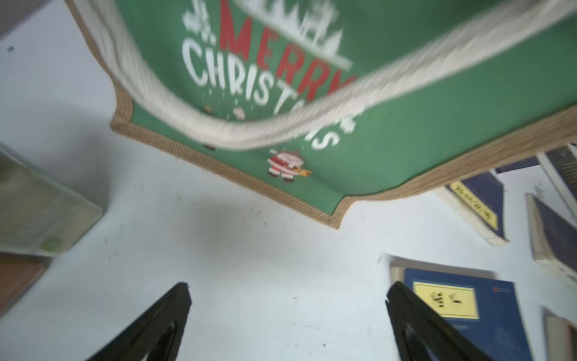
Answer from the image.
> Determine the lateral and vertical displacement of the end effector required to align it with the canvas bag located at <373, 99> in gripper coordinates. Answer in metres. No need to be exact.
Move 0.04 metres right and 0.07 metres up.
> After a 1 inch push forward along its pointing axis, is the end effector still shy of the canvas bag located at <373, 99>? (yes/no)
Yes.
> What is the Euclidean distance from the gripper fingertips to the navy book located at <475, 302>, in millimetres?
Roughly 280 millimetres.
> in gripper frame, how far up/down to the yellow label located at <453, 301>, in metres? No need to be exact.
You'd move 0.14 metres down.
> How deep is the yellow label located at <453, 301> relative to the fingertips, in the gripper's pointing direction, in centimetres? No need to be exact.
8 centimetres in the pointing direction.
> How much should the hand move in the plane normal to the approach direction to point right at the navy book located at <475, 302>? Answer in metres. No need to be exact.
Go 0.22 metres right and 0.14 metres down.
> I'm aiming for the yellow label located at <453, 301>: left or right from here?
Right, that's it.
